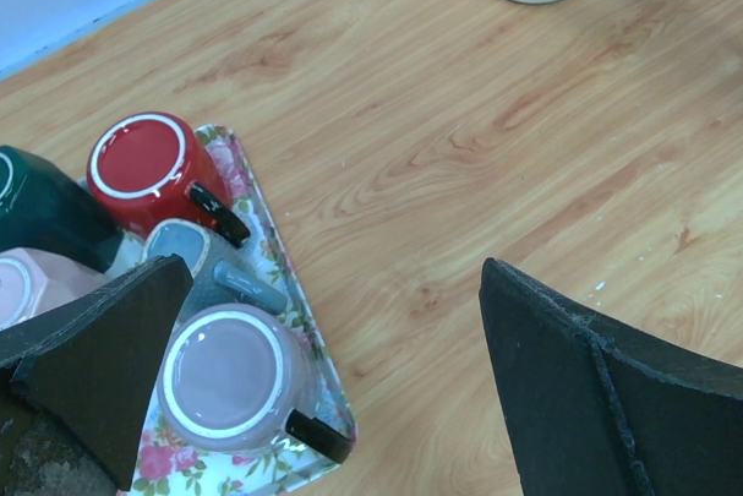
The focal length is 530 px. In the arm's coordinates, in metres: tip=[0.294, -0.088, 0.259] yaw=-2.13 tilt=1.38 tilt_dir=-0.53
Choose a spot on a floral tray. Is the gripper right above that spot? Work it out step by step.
Floral tray: pixel (179, 470)
Spot straight below the gripper: (383, 398)
Offset right in the image ≈ -0.141 m
Offset up in the image ≈ -0.046 m
Image right, in the arm's axes = (cos(yaw), sin(yaw)) = (cos(-2.13), sin(-2.13)) = (-0.531, -0.848)
Image up, in the arm's axes = (-sin(yaw), cos(yaw)) = (0.848, -0.531)
Move = offset right × image right + offset up × image up = -0.141 × (-0.531, -0.848) + (-0.046) × (0.848, -0.531) = (0.036, 0.144) m
New position = tip + move = (0.294, -0.088) + (0.036, 0.144) = (0.330, 0.056) m
Length of the move = √(0.036² + 0.144²) = 0.148 m
Lined up (within 0.02 m)? 0.148 ≥ 0.02, so no
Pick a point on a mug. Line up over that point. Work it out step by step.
Mug: pixel (240, 379)
Spot straight below the gripper: (383, 398)
Offset right in the image ≈ -0.075 m
Offset up in the image ≈ -0.001 m
Image right, in the arm's axes = (cos(yaw), sin(yaw)) = (cos(-2.13), sin(-2.13)) = (-0.531, -0.848)
Image up, in the arm's axes = (-sin(yaw), cos(yaw)) = (0.848, -0.531)
Move = offset right × image right + offset up × image up = -0.075 × (-0.531, -0.848) + (-0.001) × (0.848, -0.531) = (0.039, 0.064) m
New position = tip + move = (0.294, -0.088) + (0.039, 0.064) = (0.333, -0.024) m
Length of the move = √(0.039² + 0.064²) = 0.075 m
Lined up to begin with (within 0.02 m)? 0.075 ≥ 0.02, so no
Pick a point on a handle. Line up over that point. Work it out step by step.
Handle: pixel (233, 278)
Spot straight below the gripper: (383, 398)
Offset right in the image ≈ -0.088 m
Offset up in the image ≈ 0.064 m
Image right, in the arm's axes = (cos(yaw), sin(yaw)) = (cos(-2.13), sin(-2.13)) = (-0.531, -0.848)
Image up, in the arm's axes = (-sin(yaw), cos(yaw)) = (0.848, -0.531)
Move = offset right × image right + offset up × image up = -0.088 × (-0.531, -0.848) + 0.064 × (0.848, -0.531) = (0.101, 0.041) m
New position = tip + move = (0.294, -0.088) + (0.101, 0.041) = (0.395, -0.047) m
Length of the move = √(0.101² + 0.041²) = 0.109 m
Lined up to begin with (within 0.02 m)? 0.109 ≥ 0.02, so no
